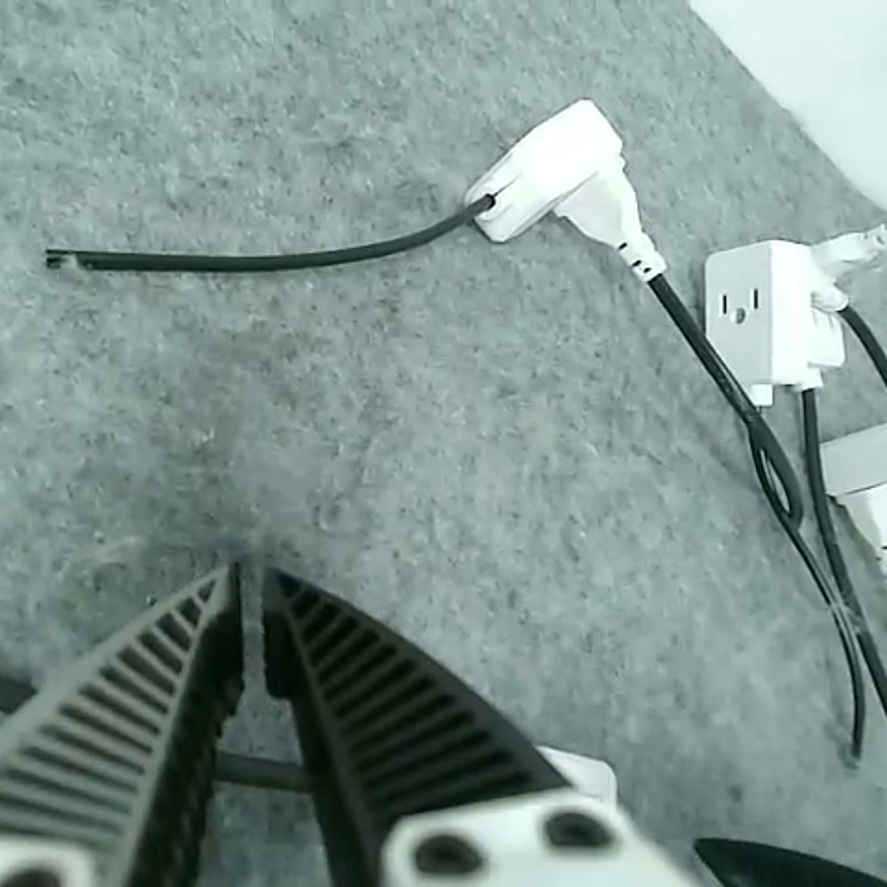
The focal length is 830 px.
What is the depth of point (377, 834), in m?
0.08
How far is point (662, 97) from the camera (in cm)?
34.6
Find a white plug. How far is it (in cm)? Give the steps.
Location: (767, 328)
Edges: (755, 245), (790, 385)
Size in pixels = sqrt((790 - 755)^2 + (385 - 245)^2) = 144 px
Actual size: about 5.0 cm
Distance = focal length * actual size / size in pixels = 830 * 5.0 / 144 = 28.8 cm
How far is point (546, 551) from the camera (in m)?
0.23
